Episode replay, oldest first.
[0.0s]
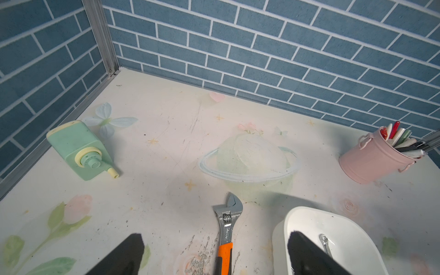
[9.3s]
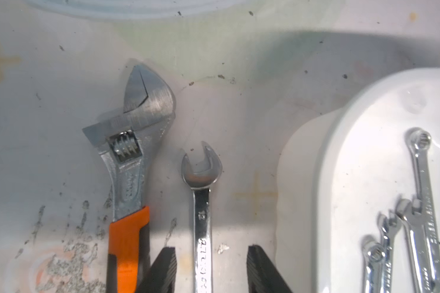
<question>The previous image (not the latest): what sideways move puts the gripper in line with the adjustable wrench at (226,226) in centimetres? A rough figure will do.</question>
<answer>right: 2 cm</answer>
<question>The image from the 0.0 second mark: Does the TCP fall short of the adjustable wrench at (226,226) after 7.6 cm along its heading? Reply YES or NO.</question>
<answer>YES</answer>
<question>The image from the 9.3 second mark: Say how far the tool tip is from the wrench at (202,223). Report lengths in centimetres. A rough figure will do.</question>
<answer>4 cm</answer>
